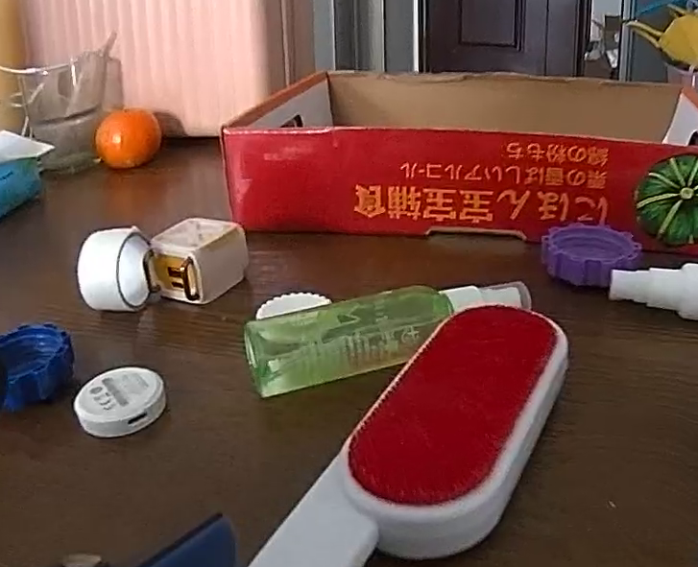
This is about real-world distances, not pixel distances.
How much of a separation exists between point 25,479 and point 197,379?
92 mm

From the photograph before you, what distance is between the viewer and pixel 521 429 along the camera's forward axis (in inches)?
8.98

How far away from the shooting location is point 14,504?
248 millimetres

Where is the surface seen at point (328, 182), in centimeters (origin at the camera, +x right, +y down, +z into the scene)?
(-1.3, -6.2, 44.1)

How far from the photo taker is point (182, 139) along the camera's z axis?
72.9 cm

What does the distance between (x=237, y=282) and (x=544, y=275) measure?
0.17 m

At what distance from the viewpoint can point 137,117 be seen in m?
0.64

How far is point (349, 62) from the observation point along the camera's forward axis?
3.99 metres

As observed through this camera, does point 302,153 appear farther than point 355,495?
Yes

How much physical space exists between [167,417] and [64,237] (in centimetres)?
26.7

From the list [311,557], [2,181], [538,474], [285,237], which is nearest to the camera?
[311,557]

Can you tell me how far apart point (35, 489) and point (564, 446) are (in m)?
0.21

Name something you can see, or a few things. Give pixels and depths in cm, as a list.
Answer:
- purple cap [583, 252]: 36.3 cm
- small white spray bottle [679, 287]: 32.5 cm
- open red cardboard box [484, 191]: 41.8 cm
- green bottle [353, 336]: 29.7 cm

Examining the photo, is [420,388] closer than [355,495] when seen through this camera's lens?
No

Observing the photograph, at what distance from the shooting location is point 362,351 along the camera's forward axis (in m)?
0.30

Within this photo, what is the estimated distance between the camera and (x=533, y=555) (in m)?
0.21

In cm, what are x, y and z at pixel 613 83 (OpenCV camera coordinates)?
(22.2, -17.8, 57.5)

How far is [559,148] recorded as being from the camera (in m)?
0.39
